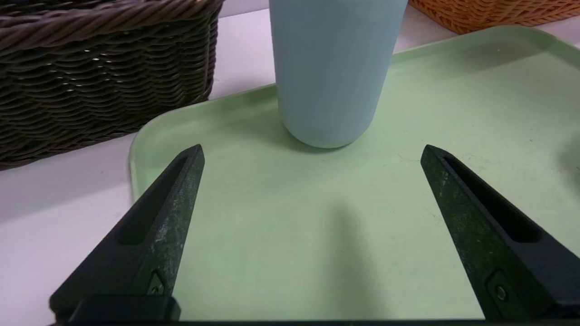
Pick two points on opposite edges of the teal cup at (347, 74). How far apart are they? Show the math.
Real span ≈ 6.4 cm
Opposite edges: (275, 74), (386, 74)
Span in the image = 386 − 275 = 111 px
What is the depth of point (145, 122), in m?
0.227
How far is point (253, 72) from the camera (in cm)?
28.3
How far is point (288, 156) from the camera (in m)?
0.211
